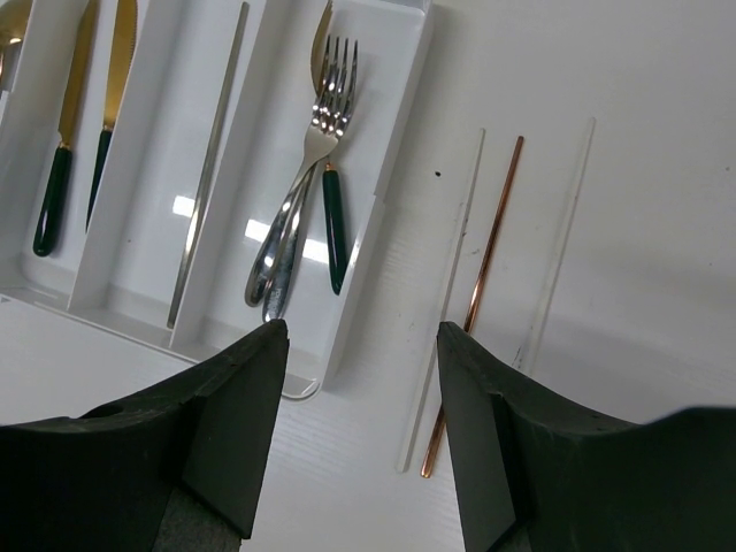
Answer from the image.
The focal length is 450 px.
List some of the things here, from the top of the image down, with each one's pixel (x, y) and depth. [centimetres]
1. green handled knife: [123, 46]; 32.5 cm
2. green handled knife: [334, 213]; 29.3 cm
3. green handled knife: [48, 227]; 32.9 cm
4. silver fork: [271, 270]; 30.7 cm
5. white cutlery tray: [119, 275]; 32.9 cm
6. copper metal straw: [435, 442]; 29.8 cm

